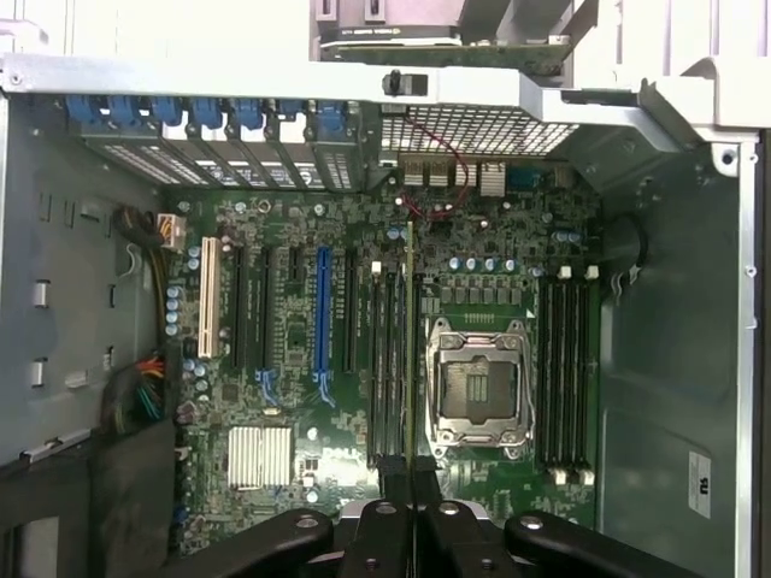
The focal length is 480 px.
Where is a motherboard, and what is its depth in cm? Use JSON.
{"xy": [325, 312], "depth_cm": 34.3}
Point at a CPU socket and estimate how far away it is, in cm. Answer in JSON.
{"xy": [477, 391], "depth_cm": 34.8}
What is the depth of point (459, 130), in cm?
27.7
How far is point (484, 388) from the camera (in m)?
0.348
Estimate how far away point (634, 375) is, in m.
0.307
